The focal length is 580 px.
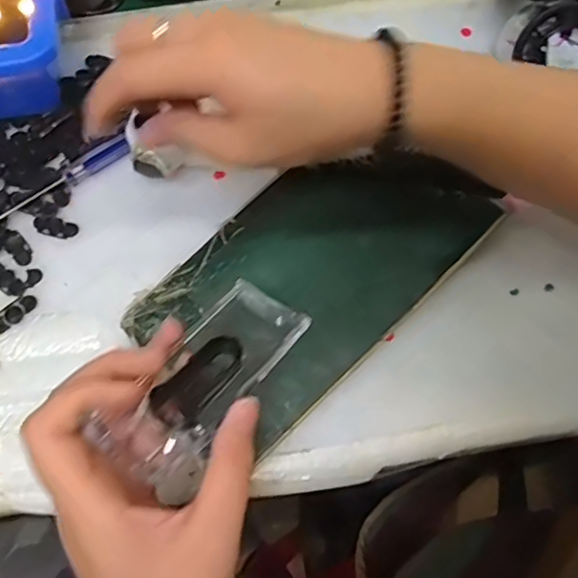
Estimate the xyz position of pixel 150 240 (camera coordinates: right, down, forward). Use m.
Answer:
(-0.087, -0.031, 0.352)

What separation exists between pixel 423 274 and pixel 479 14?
0.219 metres

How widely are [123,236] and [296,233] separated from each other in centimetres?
11.0

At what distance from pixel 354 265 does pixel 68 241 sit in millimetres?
176

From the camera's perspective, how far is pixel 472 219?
33.6cm

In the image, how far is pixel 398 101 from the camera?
0.761 ft

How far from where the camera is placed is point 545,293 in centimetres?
35.1

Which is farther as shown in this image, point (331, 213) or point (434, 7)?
point (434, 7)

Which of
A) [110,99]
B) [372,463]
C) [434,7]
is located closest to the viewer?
[110,99]

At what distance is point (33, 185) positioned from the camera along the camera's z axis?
1.177ft

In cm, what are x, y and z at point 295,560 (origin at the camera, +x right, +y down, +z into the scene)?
(0.6, 39.4, 87.9)

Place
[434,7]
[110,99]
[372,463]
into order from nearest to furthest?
1. [110,99]
2. [372,463]
3. [434,7]

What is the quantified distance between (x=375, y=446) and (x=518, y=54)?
0.242 m

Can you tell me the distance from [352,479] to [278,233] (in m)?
0.138

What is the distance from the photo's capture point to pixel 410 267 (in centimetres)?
33.2

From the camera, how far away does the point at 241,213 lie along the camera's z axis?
0.337 metres

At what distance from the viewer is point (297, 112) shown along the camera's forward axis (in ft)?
0.763

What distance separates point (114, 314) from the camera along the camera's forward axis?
33.7 cm

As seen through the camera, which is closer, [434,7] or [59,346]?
[59,346]

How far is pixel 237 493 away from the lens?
22.8cm

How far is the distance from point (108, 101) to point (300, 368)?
0.165 meters

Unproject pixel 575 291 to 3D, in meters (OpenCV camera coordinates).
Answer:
(0.165, 0.000, 0.351)
